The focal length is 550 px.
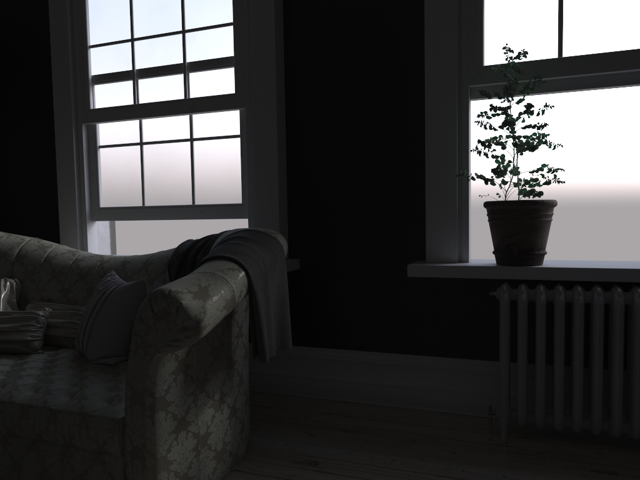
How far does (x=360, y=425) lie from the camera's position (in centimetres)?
314

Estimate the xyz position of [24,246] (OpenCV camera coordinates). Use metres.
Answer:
(-1.97, -0.03, 3.68)

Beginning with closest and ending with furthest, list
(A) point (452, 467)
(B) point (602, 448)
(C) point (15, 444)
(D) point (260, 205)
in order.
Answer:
(C) point (15, 444) < (A) point (452, 467) < (B) point (602, 448) < (D) point (260, 205)

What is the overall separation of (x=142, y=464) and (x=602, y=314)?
2.17 metres

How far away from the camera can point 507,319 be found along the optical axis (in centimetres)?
284

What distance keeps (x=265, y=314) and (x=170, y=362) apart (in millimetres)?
453

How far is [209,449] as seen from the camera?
240cm

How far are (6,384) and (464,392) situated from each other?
243 cm

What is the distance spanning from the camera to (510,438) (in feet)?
9.61

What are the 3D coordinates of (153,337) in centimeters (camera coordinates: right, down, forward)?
(-62, 32, 205)

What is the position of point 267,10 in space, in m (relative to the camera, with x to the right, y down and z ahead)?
(-0.33, -1.50, 3.46)

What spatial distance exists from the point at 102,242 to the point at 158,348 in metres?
2.72

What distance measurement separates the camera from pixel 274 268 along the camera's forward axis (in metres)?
2.52

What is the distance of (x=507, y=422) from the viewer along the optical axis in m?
2.88

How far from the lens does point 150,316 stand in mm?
2040

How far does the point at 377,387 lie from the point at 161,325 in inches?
71.7

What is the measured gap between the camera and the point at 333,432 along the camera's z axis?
3048 millimetres

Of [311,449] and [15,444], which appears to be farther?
[311,449]

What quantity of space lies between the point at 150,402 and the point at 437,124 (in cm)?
211

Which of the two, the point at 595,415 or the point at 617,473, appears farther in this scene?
the point at 595,415

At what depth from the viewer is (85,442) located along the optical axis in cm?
222

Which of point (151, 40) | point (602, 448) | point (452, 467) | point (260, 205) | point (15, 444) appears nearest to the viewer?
point (15, 444)

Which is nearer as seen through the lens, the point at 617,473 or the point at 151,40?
the point at 617,473
